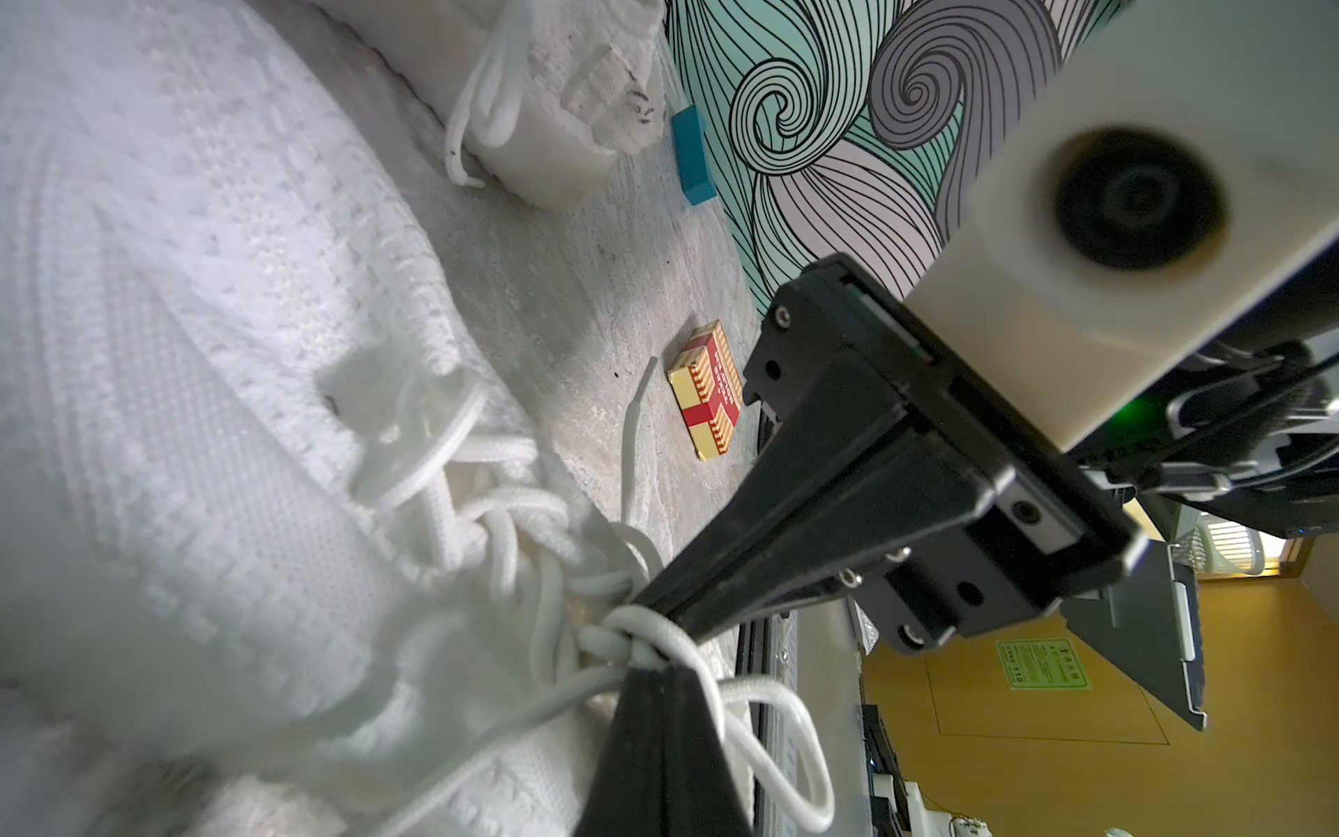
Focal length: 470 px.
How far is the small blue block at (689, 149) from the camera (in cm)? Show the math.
Actual size ≈ 8.3 cm
Opposite edges: (681, 111), (702, 202)
Apparent size = √((702 - 681)² + (202 - 111)²) = 93 px
Depth = focal length × actual size / apparent size = 470 × 8.3 / 93 = 41.9 cm
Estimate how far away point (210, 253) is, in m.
0.07
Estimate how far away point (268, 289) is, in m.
0.08
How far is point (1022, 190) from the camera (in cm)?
7.3
